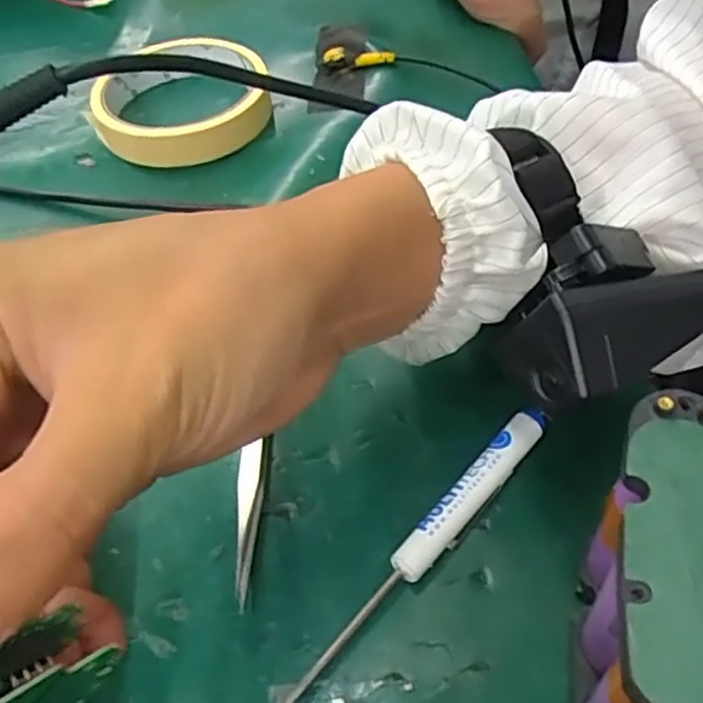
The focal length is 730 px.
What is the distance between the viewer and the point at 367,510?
246 mm

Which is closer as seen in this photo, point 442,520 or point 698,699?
point 698,699

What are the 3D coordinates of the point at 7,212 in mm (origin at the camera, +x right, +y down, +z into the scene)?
(-170, -69, 362)

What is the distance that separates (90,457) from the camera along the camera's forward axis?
12.5cm

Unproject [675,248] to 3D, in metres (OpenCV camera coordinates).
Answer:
(0.103, -0.033, 0.228)

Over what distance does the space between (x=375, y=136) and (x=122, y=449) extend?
12.7cm

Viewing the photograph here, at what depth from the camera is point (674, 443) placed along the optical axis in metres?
0.167

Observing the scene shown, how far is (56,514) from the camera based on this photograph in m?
0.119

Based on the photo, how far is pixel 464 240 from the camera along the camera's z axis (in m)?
0.199

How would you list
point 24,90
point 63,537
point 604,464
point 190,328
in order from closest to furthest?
point 63,537, point 190,328, point 24,90, point 604,464

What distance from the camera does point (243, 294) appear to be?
15.4 cm

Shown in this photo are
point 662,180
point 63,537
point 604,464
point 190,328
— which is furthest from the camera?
point 604,464

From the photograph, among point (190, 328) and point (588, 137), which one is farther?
point (588, 137)

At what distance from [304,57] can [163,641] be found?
1.064 feet

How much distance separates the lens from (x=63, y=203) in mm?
349

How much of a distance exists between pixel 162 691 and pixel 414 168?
0.549 feet

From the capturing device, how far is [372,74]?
1.279 feet

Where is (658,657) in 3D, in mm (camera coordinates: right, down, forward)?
(58, 58, 140)

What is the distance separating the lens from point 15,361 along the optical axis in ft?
0.491

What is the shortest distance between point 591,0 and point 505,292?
63.9cm

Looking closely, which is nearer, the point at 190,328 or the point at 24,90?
the point at 190,328

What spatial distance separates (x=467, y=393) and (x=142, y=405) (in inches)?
6.26
